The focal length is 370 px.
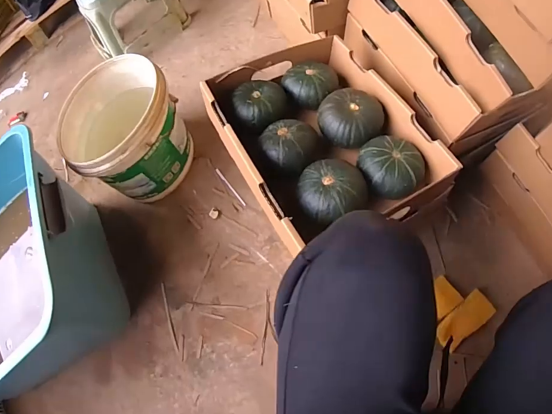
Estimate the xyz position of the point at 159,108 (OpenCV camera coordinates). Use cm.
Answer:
(-23.0, -18.6, 66.4)

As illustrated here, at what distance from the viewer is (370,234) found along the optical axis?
0.969 ft

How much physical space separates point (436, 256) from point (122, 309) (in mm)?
720

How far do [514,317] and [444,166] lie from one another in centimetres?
23.8

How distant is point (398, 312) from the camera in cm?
29.6

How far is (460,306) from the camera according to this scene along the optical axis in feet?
2.153

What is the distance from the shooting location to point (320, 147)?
1.799ft

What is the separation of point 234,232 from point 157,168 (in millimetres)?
222

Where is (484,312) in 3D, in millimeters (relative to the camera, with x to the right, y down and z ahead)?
(420, 219, 644)

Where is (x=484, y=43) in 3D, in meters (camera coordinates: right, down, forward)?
(0.308, -0.269, 0.469)

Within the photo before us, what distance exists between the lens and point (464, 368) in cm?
64.3

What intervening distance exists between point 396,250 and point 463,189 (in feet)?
1.752

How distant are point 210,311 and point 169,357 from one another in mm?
145

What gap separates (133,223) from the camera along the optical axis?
86.6 centimetres

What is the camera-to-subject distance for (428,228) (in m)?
0.735

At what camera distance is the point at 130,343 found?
775 mm

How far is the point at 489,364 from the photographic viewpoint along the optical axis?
0.386 meters
